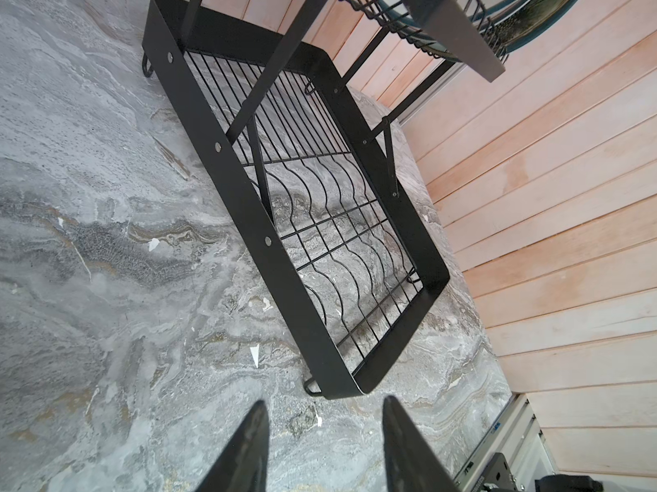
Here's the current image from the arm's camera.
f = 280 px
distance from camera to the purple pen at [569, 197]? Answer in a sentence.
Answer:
I can't see the purple pen here.
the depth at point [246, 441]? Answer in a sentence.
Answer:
Looking through the camera, point [246, 441] is about 7.2 centimetres away.
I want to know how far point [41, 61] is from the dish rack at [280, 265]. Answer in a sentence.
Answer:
The Euclidean distance from point [41, 61] to the dish rack at [280, 265] measures 26.8 centimetres.
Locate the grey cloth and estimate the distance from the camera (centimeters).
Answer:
I don't see the grey cloth anywhere in the frame.
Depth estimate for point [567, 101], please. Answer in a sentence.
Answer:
The estimated depth of point [567, 101] from the camera is 57.4 centimetres.
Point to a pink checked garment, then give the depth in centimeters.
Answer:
I can't answer that: there isn't a pink checked garment in the photo.
